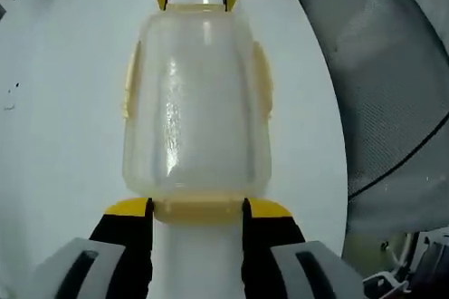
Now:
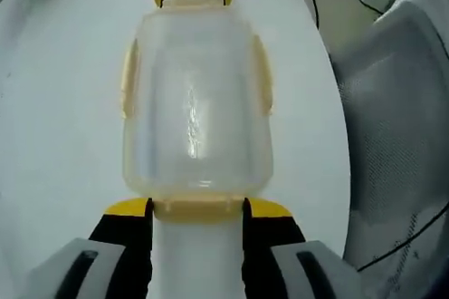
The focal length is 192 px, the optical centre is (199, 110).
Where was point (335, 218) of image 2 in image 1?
[319, 88]
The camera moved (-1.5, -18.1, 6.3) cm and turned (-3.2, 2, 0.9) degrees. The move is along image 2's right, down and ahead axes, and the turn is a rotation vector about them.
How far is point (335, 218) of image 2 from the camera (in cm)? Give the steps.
Match in image 1: (319, 88)
Lens distortion: too large to triangulate
Estimated depth ≈ 16.6 cm
